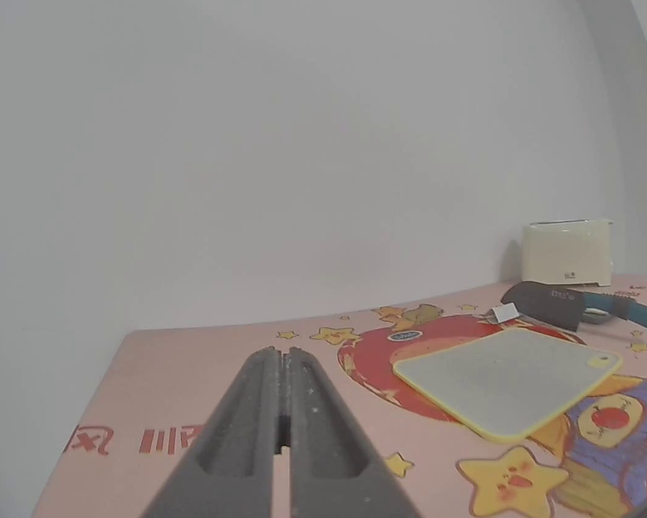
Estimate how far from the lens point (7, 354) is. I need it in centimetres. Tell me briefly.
Point (7, 354) sits 44.1 cm from the camera.

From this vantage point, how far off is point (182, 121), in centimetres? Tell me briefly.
Relative to the camera, point (182, 121) sits at a depth of 53.3 cm.

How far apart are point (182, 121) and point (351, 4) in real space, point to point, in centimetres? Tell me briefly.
Between point (182, 121) and point (351, 4), the distance is 51.7 cm.

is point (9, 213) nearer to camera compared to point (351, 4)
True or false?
True.

